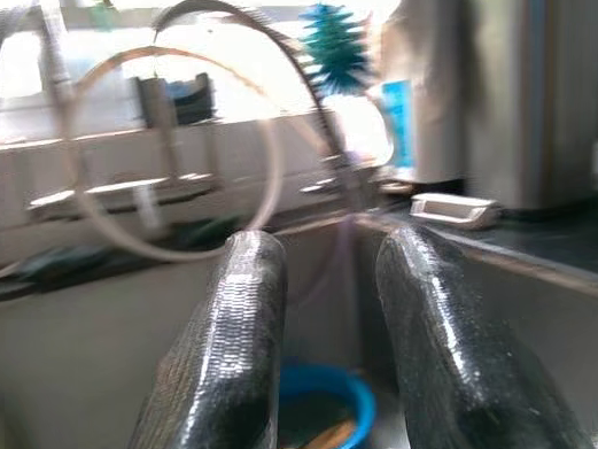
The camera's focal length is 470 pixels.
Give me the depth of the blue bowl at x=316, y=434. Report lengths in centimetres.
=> 48.6 centimetres
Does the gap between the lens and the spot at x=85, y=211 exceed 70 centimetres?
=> no
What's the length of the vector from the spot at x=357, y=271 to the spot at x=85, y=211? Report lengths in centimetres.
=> 31.3 centimetres
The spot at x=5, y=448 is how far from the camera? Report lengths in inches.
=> 15.8 inches
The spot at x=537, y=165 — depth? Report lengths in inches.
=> 17.8 inches
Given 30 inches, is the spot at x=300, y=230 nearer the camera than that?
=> yes
